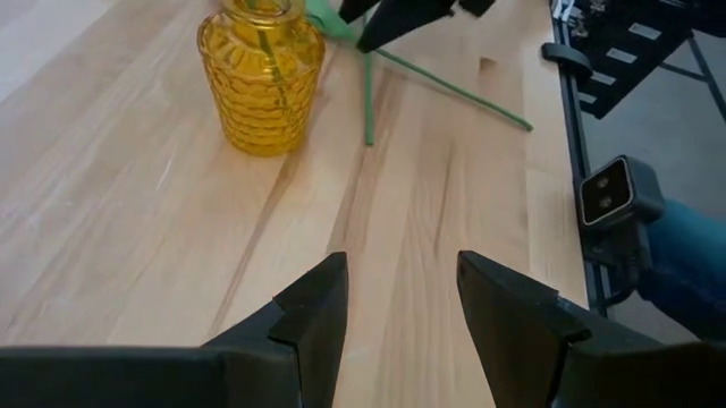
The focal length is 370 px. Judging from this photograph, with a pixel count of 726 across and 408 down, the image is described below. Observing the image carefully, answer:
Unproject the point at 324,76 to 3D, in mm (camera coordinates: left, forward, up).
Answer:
(36, 318, 114)

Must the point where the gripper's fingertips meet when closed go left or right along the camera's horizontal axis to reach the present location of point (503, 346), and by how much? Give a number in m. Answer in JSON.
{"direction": "right", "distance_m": 0.019}

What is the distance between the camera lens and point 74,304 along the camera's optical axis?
0.188m

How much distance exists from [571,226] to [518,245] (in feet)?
0.183

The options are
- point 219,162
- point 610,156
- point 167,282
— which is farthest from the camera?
point 610,156

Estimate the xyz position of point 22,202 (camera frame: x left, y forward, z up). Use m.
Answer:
(0.197, 0.209, 0.003)

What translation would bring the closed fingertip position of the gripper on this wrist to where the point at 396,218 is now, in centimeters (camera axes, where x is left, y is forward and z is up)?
(-1.1, 14.9, 1.2)

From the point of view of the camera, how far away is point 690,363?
0.036 m

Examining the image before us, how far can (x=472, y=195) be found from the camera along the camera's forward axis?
0.932ft

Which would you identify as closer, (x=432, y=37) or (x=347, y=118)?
(x=347, y=118)

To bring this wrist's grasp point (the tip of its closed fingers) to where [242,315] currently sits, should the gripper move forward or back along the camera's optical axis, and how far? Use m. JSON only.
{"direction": "forward", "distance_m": 0.093}

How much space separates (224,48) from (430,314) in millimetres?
194

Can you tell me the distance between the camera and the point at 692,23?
1.750 ft

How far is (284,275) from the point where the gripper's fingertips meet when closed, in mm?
127

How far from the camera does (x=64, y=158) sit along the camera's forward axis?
0.748ft

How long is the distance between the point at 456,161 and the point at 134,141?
0.236 m

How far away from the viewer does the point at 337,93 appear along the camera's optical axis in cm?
31.1

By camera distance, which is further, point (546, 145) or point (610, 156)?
point (610, 156)

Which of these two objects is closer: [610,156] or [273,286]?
[273,286]

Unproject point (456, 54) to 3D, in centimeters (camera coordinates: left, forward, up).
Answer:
(-9.3, 37.8, 15.8)

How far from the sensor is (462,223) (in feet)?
0.878

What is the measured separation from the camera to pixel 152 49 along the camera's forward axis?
0.958ft

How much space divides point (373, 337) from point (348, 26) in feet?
0.945

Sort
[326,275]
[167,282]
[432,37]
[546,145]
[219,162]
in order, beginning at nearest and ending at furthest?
1. [326,275]
2. [167,282]
3. [219,162]
4. [546,145]
5. [432,37]

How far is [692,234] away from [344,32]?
0.531 m

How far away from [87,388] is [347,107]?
11.33 inches

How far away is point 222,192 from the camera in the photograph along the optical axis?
24.0 centimetres
